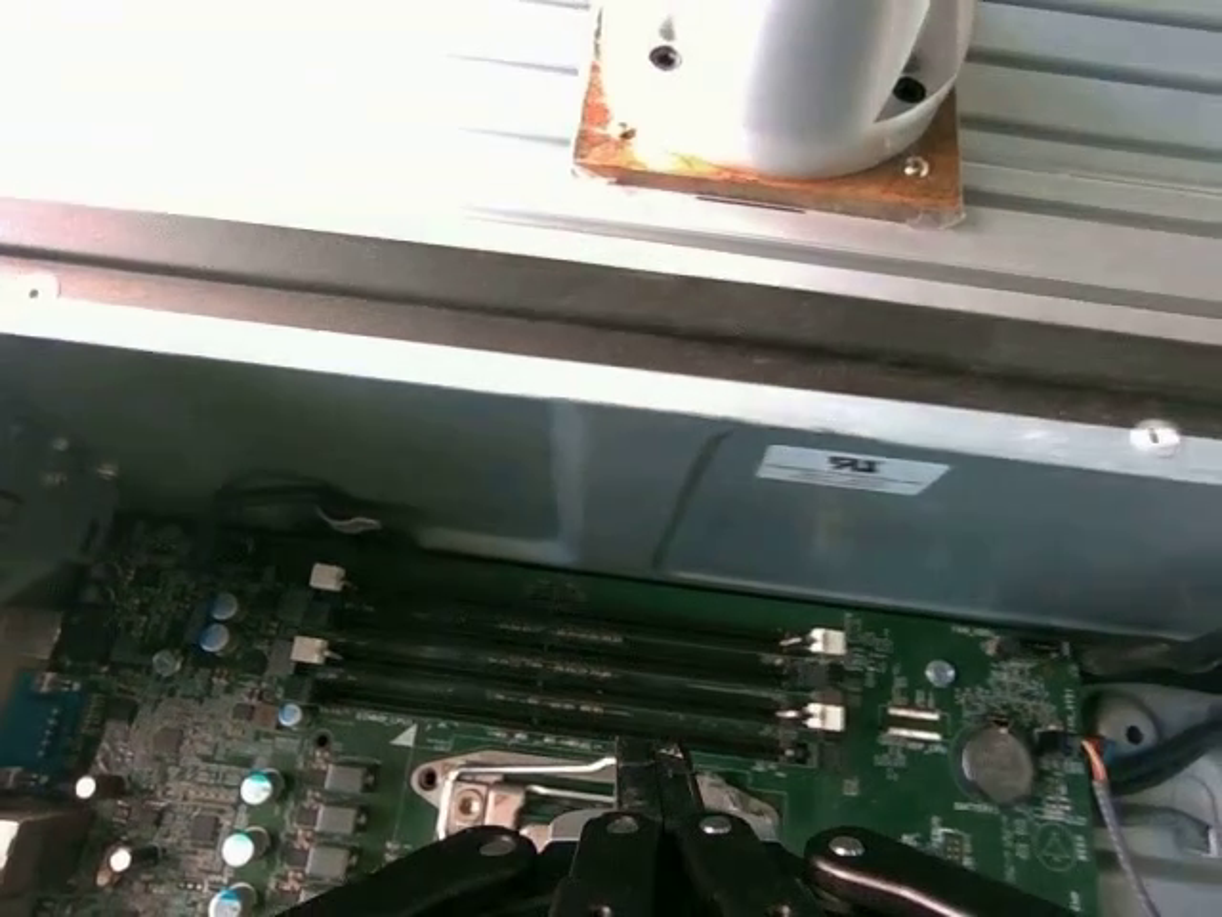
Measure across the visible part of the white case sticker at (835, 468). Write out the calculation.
Actual span ≈ 3.1 cm
Endpoints: (762, 460), (936, 481)
Apparent span = sqrt((936 - 762)^2 + (481 - 460)^2) = 175 px
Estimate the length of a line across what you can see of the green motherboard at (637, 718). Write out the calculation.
Actual span ≈ 29.2 cm
Endpoints: (81, 718), (1077, 718)
Apparent span = 1077 - 81 = 996 px
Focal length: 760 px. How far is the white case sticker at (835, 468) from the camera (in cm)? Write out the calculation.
Distance from the camera = focal length * actual span / apparent span = 760 * 3.1 / 175 = 13.5 cm
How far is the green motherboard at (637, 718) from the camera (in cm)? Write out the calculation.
Distance from the camera = focal length * actual span / apparent span = 760 * 29.2 / 996 = 22.3 cm
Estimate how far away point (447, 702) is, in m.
0.22
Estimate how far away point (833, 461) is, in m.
0.13
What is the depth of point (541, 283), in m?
0.09
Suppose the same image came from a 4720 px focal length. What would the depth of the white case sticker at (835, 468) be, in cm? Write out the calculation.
Distance from the camera = focal length * actual span / apparent span = 4720 * 3.1 / 175 = 83.6 cm
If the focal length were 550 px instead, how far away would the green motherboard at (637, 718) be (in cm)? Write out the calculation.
Distance from the camera = focal length * actual span / apparent span = 550 * 29.2 / 996 = 16.1 cm
